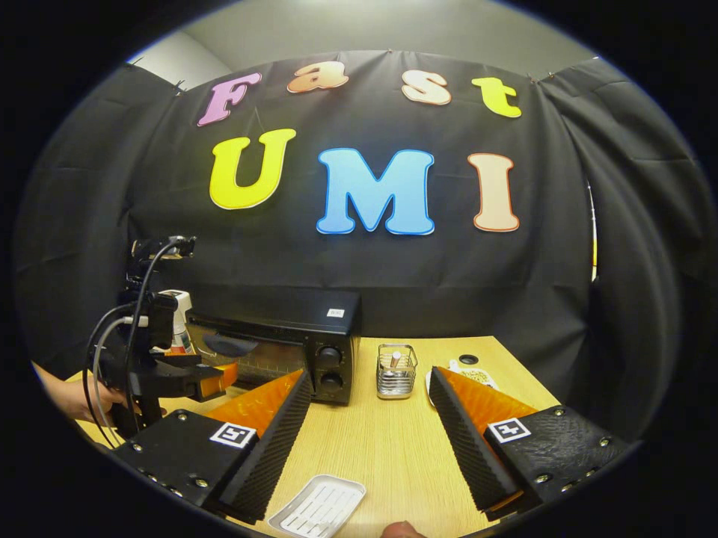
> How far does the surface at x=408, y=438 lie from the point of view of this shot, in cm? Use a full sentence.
The camera is separated from the surface at x=408, y=438 by 28.1 centimeters.
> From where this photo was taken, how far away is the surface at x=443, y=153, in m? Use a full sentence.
Relative to the camera, the surface at x=443, y=153 sits at a depth of 0.619 meters.
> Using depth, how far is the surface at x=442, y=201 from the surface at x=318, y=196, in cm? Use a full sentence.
Going straight from the surface at x=442, y=201 to the surface at x=318, y=196 covers 35.9 centimeters.
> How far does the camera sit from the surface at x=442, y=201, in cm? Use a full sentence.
The distance from the camera to the surface at x=442, y=201 is 63.9 centimeters.
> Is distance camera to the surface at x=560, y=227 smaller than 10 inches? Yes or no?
no
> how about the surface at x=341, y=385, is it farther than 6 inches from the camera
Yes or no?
yes
